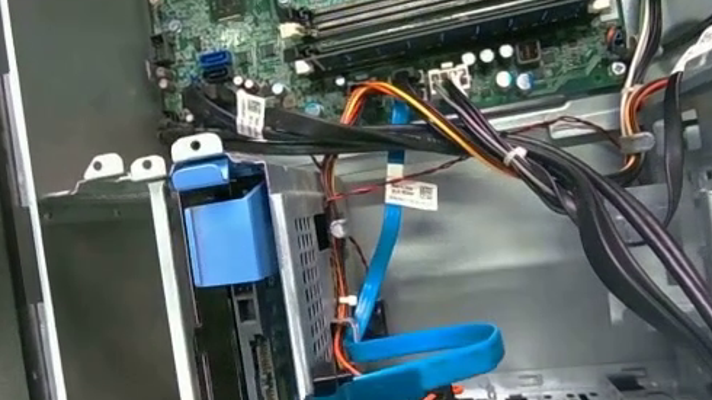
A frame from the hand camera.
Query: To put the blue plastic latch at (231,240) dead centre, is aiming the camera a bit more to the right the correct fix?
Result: no
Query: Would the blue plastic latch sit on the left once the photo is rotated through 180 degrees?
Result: no
